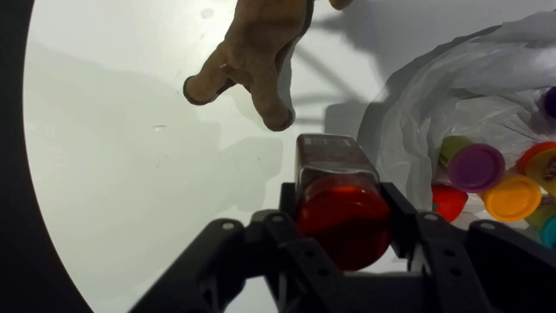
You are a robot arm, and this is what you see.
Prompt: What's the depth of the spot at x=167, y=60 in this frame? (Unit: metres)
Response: I'd estimate 0.344m.

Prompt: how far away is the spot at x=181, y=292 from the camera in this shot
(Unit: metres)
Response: 0.086m, roughly.

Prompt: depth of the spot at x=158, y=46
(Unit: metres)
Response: It's about 0.339m away.

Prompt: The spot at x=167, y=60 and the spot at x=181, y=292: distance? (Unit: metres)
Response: It's about 0.308m.

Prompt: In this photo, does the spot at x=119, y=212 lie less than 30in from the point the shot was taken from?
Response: Yes.

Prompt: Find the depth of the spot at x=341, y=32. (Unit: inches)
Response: The spot at x=341, y=32 sits about 12.7in away.

